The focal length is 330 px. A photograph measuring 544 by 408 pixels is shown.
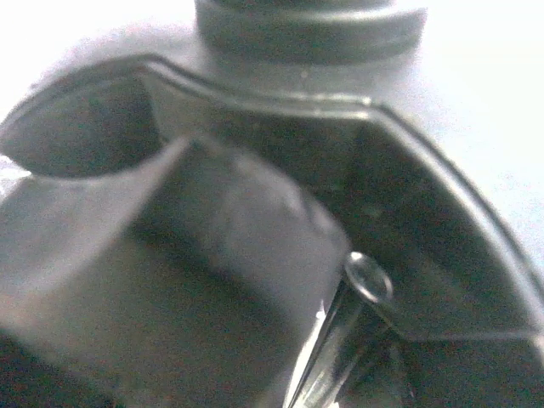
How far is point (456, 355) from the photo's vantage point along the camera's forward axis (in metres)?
0.047

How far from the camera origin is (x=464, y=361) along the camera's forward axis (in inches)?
1.73

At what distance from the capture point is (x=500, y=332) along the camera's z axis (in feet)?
0.118

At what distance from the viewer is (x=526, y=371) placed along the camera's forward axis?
33 millimetres

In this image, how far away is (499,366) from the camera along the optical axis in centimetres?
3.7

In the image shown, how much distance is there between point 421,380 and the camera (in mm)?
55
